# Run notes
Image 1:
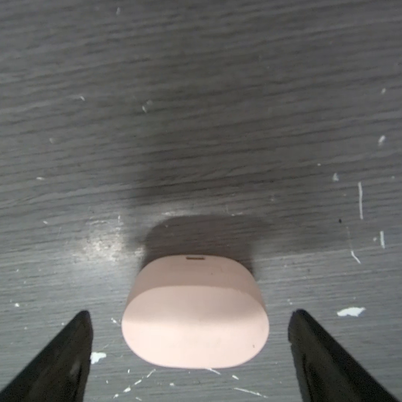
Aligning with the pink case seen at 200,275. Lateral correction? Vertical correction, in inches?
0.1 right, 0.4 up
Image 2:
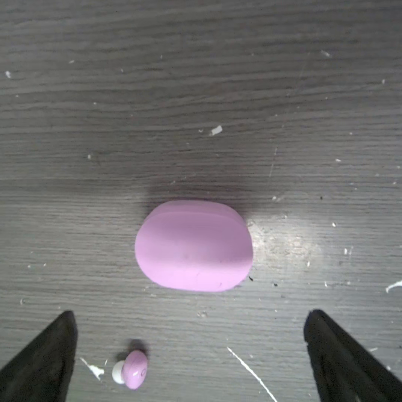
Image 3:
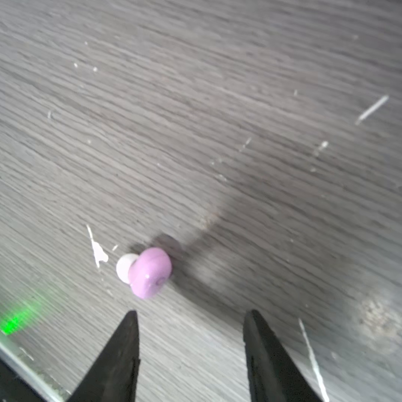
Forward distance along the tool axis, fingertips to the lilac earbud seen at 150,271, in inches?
0.6
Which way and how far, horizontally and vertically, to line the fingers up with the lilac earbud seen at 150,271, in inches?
0.7 left, 0.3 up
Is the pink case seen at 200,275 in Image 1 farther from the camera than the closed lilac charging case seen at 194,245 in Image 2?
No.
